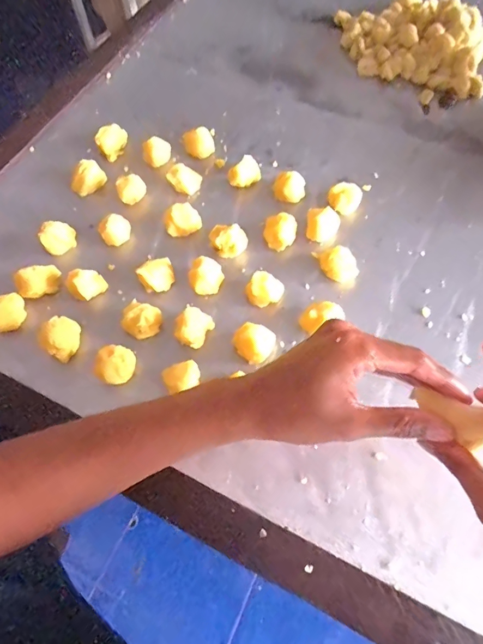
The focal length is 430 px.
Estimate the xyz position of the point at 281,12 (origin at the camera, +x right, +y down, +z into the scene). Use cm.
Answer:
(5.5, -42.9, 59.8)

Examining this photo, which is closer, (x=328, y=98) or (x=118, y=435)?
(x=118, y=435)

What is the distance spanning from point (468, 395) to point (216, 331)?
8.63 inches

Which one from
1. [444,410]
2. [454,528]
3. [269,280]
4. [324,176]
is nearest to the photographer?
[444,410]

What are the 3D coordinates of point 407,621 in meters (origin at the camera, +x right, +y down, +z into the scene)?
(0.110, 0.199, 0.285)

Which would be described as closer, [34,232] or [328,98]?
[34,232]

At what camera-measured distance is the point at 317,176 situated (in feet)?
1.585

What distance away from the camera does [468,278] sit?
411 millimetres

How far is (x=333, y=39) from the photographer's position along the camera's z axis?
1.920ft

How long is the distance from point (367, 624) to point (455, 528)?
0.094 meters

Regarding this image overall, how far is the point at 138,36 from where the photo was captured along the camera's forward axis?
1.945 feet

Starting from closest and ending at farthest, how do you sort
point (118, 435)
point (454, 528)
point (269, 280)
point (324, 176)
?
point (118, 435)
point (454, 528)
point (269, 280)
point (324, 176)

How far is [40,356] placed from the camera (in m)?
0.389

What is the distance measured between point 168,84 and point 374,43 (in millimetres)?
272

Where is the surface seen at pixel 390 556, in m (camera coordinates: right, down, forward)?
(0.107, 0.168, 0.308)

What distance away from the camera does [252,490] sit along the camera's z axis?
331 millimetres

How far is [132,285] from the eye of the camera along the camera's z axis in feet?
1.380

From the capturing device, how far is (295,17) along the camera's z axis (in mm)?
598

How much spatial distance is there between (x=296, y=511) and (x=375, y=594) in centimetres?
7.3

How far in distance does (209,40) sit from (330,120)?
0.206 m

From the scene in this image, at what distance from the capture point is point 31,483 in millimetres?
270

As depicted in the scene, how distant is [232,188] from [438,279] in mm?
235

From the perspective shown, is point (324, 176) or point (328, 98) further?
point (328, 98)
